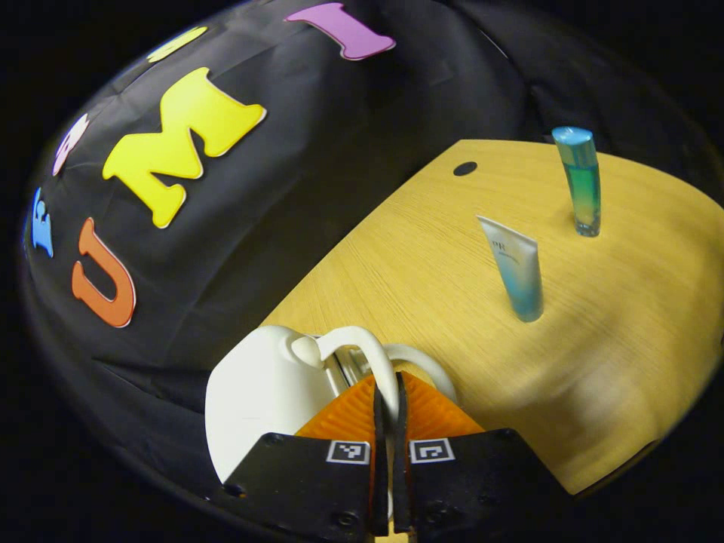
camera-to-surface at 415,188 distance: 483 millimeters
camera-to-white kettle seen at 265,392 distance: 142 millimeters
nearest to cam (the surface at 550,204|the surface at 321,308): The surface at 550,204
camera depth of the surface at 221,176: 384 millimeters
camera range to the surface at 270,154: 397 millimeters
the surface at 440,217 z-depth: 374 millimeters
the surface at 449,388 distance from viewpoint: 156 millimeters
